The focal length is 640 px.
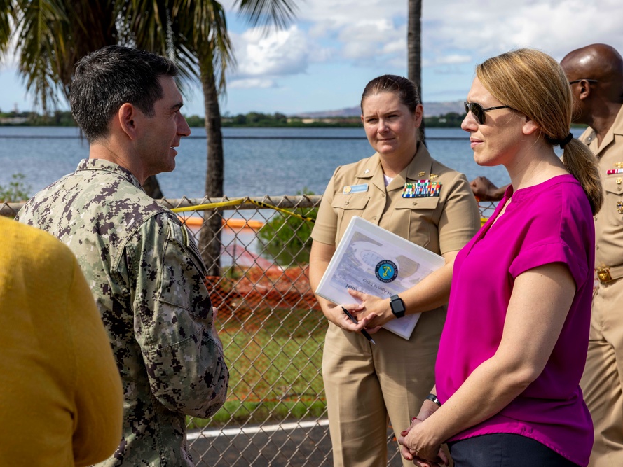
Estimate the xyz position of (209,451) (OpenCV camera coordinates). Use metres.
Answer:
(-0.68, 1.46, 4.25)

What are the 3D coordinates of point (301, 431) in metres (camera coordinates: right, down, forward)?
(-0.07, 1.43, 4.63)

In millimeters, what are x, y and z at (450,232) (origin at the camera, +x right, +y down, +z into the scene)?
(655, -6, 3024)

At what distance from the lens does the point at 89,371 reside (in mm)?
1207

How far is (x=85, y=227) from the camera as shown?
5.79 ft

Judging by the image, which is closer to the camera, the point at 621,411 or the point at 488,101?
the point at 488,101

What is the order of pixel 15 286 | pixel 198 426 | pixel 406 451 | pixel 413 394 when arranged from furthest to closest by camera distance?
pixel 198 426, pixel 413 394, pixel 406 451, pixel 15 286

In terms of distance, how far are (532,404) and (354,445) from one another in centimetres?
136

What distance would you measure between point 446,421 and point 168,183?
147ft

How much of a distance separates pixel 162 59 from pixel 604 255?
8.52ft

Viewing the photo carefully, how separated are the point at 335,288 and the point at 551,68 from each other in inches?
54.9

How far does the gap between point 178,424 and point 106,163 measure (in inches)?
31.9

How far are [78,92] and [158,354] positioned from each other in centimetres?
83

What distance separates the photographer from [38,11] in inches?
341

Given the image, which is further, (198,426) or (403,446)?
(198,426)

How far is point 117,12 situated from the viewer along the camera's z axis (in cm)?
906

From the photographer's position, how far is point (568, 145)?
2.09m

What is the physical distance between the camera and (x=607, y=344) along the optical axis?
351cm

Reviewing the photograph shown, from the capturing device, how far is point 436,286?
9.52 ft

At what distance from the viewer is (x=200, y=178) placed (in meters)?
48.9

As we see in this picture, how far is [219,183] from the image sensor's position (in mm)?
10363

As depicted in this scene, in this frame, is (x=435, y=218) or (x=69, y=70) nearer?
(x=435, y=218)

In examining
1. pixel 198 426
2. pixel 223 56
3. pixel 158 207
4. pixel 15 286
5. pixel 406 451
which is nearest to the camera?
pixel 15 286
